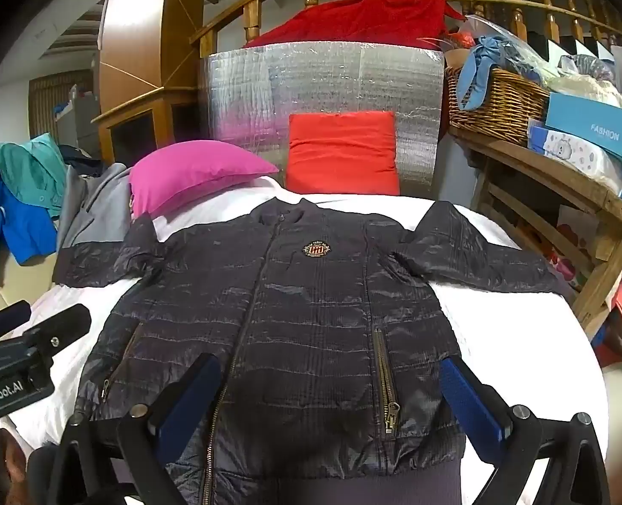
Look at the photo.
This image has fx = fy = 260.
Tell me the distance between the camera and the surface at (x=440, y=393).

19.5 centimetres

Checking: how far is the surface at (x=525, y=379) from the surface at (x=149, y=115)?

119.4 centimetres

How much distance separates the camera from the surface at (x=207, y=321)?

30.6 centimetres

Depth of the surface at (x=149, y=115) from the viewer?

72.9 centimetres

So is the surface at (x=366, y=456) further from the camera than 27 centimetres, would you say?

No

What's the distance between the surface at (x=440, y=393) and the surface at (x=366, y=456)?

9.1 centimetres

